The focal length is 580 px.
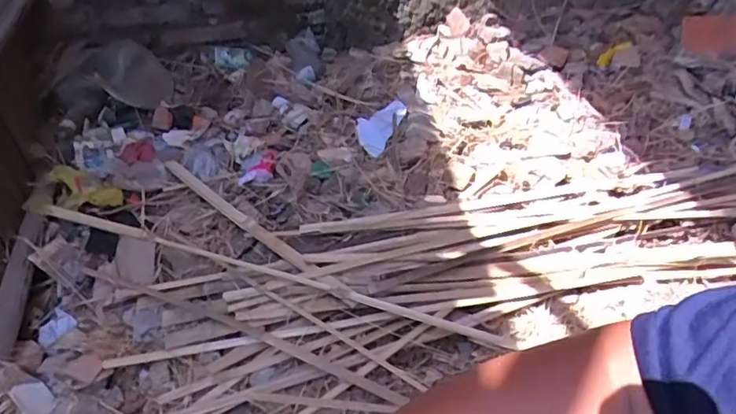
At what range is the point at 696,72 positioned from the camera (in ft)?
4.362

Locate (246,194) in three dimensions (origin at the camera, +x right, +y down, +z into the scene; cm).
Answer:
(-22.7, -2.4, 107.7)

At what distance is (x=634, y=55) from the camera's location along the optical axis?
1459 mm

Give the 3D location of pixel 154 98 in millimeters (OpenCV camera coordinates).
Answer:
(-485, -245, 1306)

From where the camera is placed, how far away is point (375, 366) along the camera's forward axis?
806 millimetres

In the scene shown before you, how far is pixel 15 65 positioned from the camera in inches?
44.35

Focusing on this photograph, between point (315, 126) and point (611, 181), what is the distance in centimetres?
60.7

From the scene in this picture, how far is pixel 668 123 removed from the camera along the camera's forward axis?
1.253 metres

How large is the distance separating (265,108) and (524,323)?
0.750 m

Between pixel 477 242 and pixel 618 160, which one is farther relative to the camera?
pixel 618 160

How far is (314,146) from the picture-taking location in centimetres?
116.7

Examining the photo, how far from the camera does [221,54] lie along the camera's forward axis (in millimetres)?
1419

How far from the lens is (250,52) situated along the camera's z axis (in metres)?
1.426

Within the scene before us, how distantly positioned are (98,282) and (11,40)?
53.0 cm

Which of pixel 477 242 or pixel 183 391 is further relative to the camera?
pixel 477 242

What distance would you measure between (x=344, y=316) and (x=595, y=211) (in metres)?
0.485

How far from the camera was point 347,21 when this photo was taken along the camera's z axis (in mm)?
1460

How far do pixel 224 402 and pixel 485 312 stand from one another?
0.400 m

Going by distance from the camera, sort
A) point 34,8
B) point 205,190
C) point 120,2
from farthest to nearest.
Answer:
point 120,2, point 34,8, point 205,190

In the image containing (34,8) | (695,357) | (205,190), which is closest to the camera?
(695,357)

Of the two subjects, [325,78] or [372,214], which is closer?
[372,214]

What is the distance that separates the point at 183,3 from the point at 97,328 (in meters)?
0.821

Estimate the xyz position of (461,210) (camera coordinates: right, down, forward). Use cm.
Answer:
(16.4, 0.6, 101.4)
